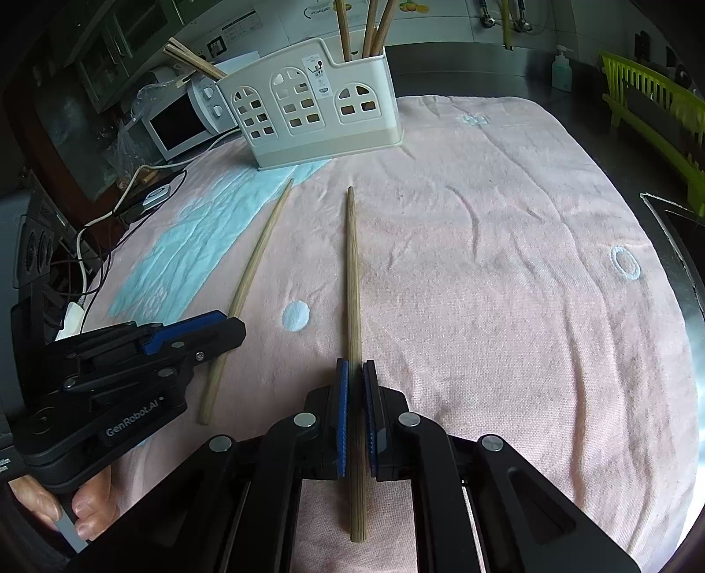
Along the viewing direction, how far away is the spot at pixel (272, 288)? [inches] About 7.1 in from the camera.
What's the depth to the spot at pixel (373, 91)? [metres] Around 0.213 m.
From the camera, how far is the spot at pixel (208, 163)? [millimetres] Close to 459 mm.
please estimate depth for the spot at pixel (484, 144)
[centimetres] Depth: 22.8 cm.
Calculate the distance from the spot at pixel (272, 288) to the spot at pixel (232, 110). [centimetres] The distance is about 25.4 cm.
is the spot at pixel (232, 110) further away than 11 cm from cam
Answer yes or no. Yes
